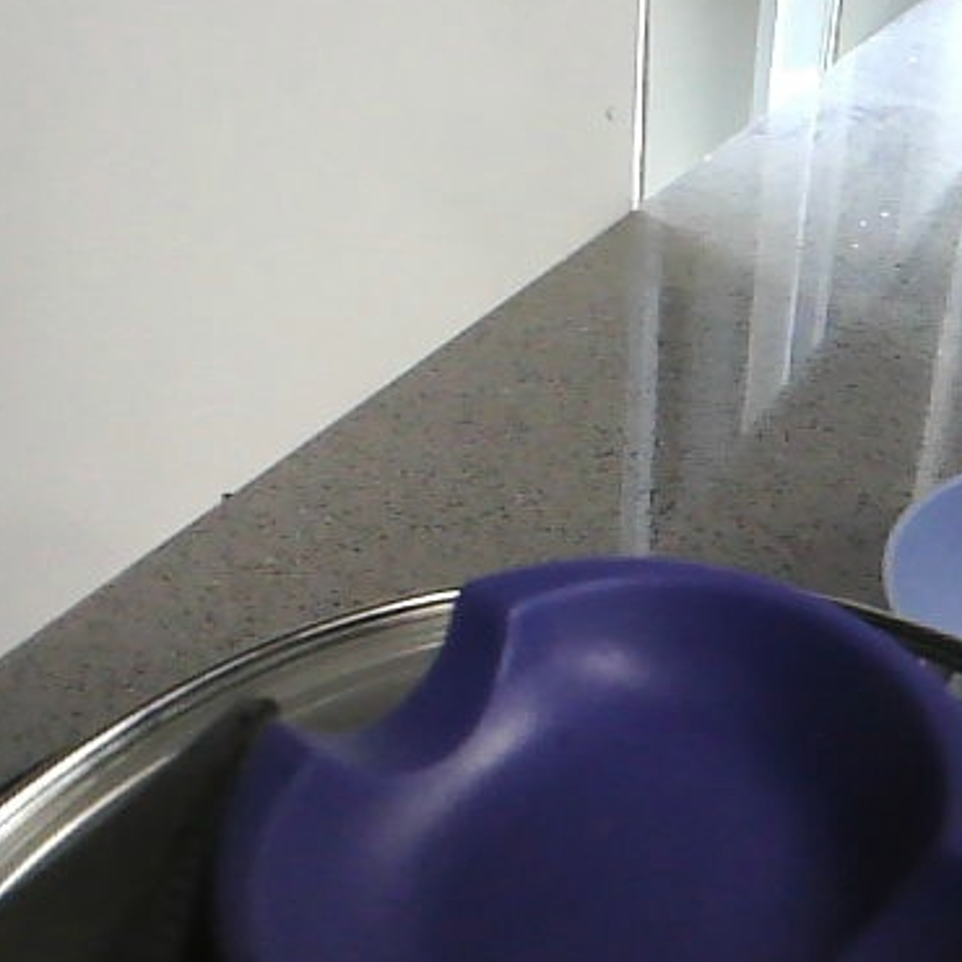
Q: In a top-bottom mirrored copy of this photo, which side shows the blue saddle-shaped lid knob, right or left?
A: right
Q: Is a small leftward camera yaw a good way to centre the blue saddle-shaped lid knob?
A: no
